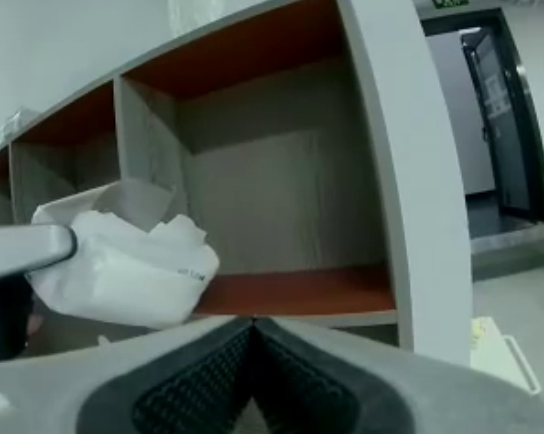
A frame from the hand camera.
Relative to the camera, the spot at pixel (x=323, y=68) sits at a depth of 12.4 inches.
Depth-wise, of the spot at pixel (x=495, y=165) and the spot at pixel (x=336, y=275), the nearer is the spot at pixel (x=336, y=275).
Relative to the camera, the spot at pixel (x=348, y=343) sits at a depth of 3.6 inches.
From the viewpoint of this photo, the spot at pixel (x=52, y=127) is 13.8 inches away.
In camera coordinates, the spot at pixel (x=515, y=147) has a depth of 92.2 inches.
The distance between the lens and the spot at pixel (x=493, y=35) is 85.7 inches.
Straight-line distance, the spot at pixel (x=495, y=165) to the spot at pixel (x=336, y=275): 142.0 inches.
The spot at pixel (x=52, y=127) lies at a distance from the spot at pixel (x=515, y=147) of about 141.6 inches.
